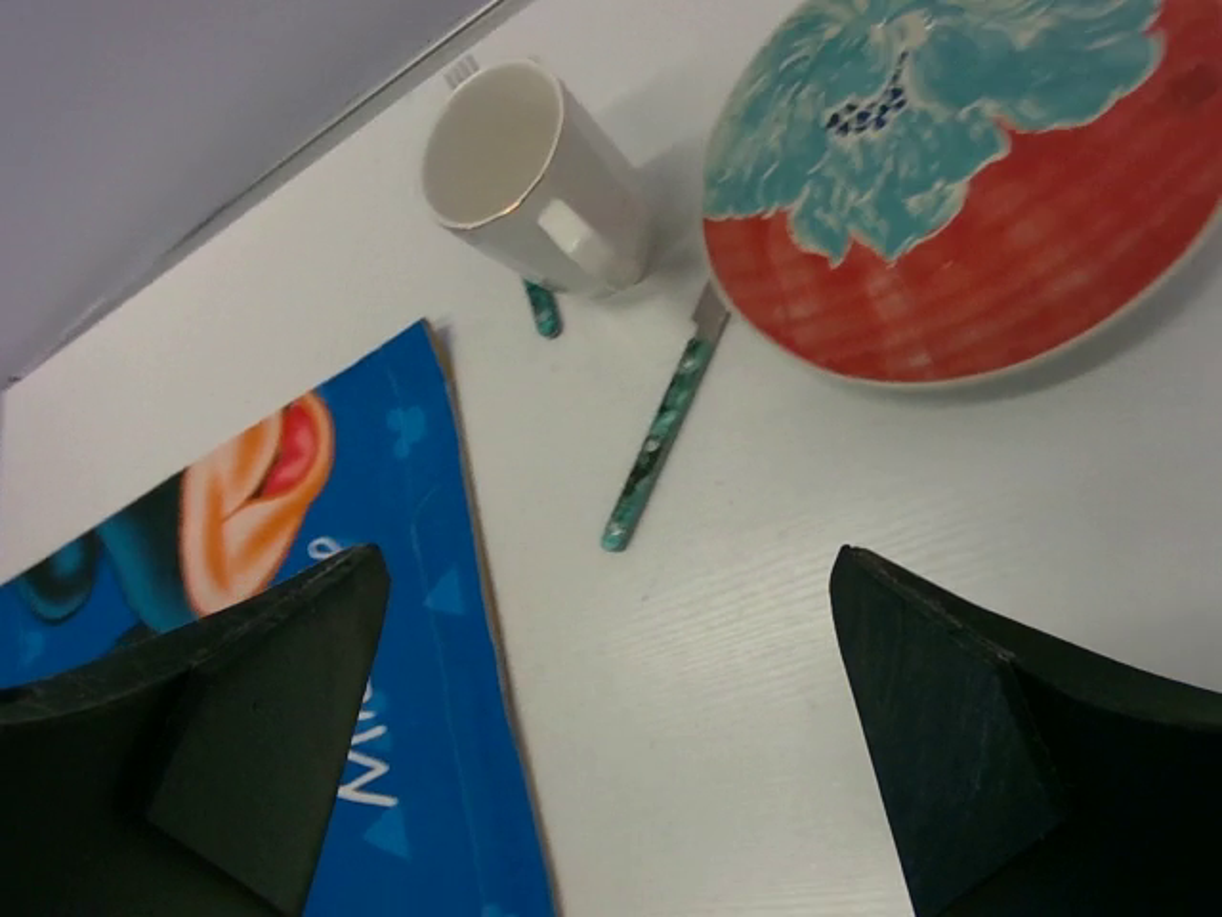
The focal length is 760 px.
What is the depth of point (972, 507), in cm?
30.0
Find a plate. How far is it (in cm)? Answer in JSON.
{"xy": [948, 186], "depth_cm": 32.2}
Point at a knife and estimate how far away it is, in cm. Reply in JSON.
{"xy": [711, 316], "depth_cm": 37.9}
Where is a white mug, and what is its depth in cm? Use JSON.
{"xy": [566, 237], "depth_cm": 31.1}
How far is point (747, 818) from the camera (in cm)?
32.0
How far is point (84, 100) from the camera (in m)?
0.551
